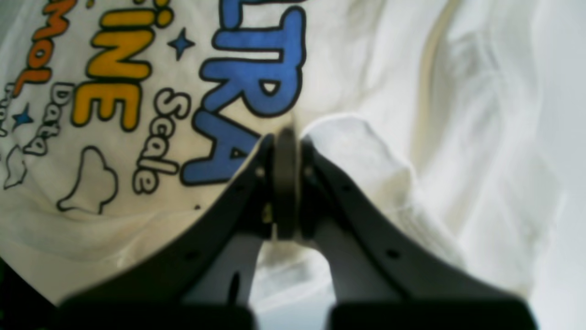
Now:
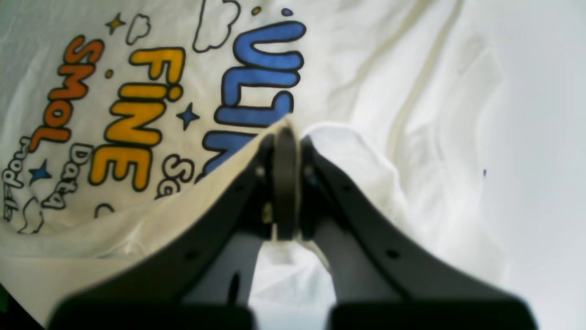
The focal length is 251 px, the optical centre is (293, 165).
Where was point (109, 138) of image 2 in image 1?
[91, 74]
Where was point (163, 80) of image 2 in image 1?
[149, 4]
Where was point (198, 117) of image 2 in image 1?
[192, 44]
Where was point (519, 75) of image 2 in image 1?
out of view
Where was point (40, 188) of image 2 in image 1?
[23, 134]
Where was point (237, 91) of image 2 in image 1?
[238, 12]
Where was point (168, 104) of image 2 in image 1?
[157, 31]
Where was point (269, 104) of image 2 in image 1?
[276, 24]
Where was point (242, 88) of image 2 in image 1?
[244, 7]
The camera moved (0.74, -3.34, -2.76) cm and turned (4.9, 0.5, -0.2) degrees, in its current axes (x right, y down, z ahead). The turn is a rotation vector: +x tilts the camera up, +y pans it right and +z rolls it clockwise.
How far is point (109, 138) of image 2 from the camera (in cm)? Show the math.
In image 1: (91, 74)
Lens distortion: small
Corrected for the turn = (91, 74) rotated by (-4.9, -0.5, 0.2) degrees = (93, 96)
Parallax in y = 96 - 138 = -42 px
Pixels from centre = 96 - 165 = -69 px
Depth = (focal length * move down - pixels from centre * move ahead) / parallax = (251 * (-3.34) - (-69) * (-2.76)) / (-42) = (-838.34 - 190.44) / (-42) = -1028.78 / (-42) = 24.5 cm
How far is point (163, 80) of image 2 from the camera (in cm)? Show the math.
In image 1: (149, 4)
Lens distortion: small
Corrected for the turn = (149, 4) rotated by (-4.9, -0.5, 0.2) degrees = (154, 32)
Parallax in y = 32 - 80 = -48 px
Pixels from centre = 32 - 165 = -133 px
Depth = (focal length * move down - pixels from centre * move ahead) / parallax = (251 * (-3.34) - (-133) * (-2.76)) / (-48) = (-838.34 - 367.08) / (-48) = -1205.42 / (-48) = 25.1 cm
